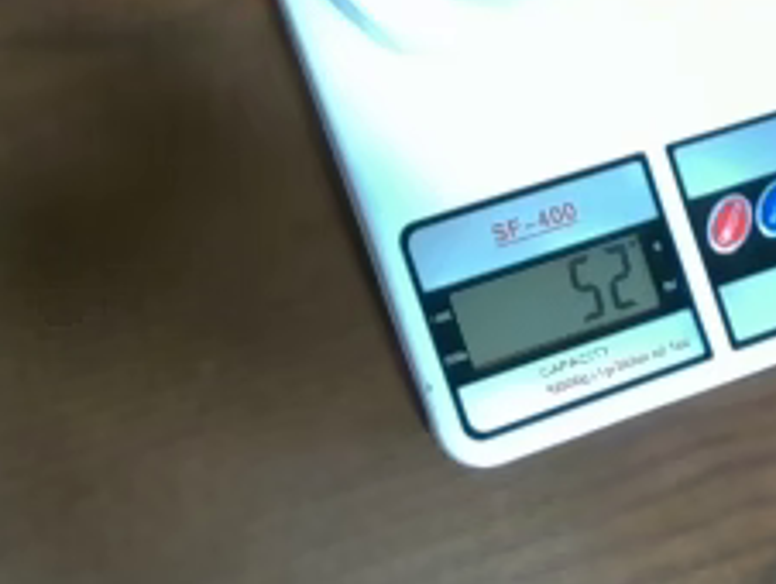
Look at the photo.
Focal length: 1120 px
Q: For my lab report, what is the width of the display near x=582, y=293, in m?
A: 0.020 metres.
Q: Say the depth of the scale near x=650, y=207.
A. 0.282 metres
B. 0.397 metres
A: A
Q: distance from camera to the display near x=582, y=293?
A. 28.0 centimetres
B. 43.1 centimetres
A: A
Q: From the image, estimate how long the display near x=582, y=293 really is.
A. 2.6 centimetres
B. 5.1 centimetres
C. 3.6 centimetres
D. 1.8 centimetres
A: B
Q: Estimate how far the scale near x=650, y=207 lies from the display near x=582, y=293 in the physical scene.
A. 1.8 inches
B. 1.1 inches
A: B
